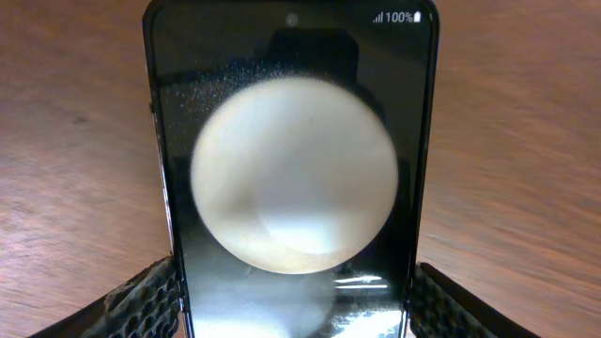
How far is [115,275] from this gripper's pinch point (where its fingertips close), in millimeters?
83

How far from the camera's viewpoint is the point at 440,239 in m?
0.132

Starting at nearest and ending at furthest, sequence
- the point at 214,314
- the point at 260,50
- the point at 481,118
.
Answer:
the point at 260,50, the point at 214,314, the point at 481,118

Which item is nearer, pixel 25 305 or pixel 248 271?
pixel 248 271

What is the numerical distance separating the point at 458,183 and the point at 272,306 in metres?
0.088

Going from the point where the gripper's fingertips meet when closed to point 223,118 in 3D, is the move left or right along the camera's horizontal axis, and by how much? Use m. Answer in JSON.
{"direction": "left", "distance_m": 0.019}

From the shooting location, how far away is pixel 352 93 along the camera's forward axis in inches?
3.04

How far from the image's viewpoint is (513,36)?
0.369 ft

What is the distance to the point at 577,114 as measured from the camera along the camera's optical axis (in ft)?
0.399

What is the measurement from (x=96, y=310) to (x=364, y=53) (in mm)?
83

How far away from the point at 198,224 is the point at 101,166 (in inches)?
2.25

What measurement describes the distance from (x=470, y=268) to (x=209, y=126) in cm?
12.8

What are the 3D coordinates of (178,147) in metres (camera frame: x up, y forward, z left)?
(0.006, 0.081, 0.032)

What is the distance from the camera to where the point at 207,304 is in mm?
95

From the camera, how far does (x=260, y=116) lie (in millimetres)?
78

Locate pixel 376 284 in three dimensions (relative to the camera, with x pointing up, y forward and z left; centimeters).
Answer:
(-3.5, 9.3, -2.3)

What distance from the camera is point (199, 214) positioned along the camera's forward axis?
0.281 feet

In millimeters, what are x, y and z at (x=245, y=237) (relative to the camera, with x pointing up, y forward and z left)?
(-19, 87, 16)

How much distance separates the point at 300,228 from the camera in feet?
0.283

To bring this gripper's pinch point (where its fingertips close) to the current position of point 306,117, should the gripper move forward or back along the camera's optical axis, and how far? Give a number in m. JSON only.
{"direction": "back", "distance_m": 0.017}

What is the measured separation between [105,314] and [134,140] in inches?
2.76

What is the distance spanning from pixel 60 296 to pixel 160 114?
4.14 inches

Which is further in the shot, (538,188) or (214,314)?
(538,188)

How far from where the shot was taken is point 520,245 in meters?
0.135

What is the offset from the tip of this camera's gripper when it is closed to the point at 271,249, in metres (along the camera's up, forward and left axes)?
(0.011, -0.007, 0.007)

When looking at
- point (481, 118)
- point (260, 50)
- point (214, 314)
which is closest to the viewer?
point (260, 50)

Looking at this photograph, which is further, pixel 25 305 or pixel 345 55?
pixel 25 305
